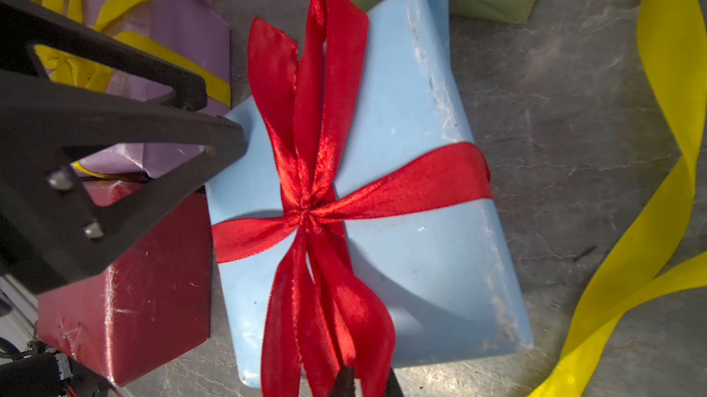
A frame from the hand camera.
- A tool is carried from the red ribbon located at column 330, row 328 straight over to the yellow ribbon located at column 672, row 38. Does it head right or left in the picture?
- Right
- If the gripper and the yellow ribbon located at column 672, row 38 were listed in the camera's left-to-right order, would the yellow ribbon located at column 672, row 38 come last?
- Yes
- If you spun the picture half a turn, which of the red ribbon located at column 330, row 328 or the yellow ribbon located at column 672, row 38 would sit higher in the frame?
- The red ribbon
